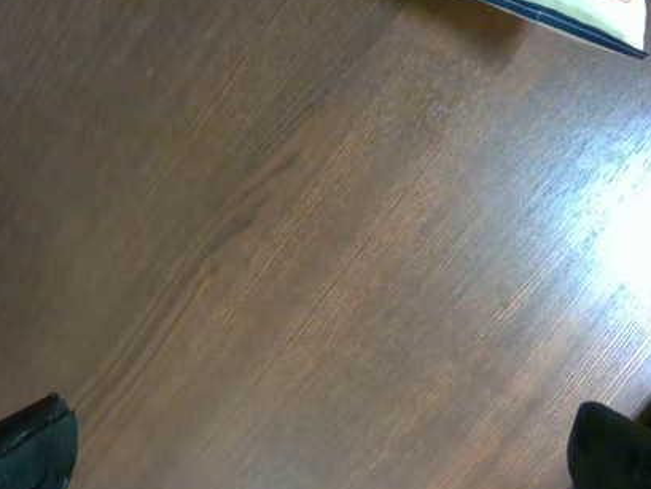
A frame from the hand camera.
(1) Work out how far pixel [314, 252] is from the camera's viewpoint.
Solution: Approximately 364 mm
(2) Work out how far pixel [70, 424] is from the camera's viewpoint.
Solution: Approximately 95 mm
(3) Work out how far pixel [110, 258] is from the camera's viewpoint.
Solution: Approximately 367 mm
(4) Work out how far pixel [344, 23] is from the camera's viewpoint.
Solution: Approximately 342 mm
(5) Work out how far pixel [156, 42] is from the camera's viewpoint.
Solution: Approximately 346 mm
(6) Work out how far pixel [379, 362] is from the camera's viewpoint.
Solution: Approximately 375 mm
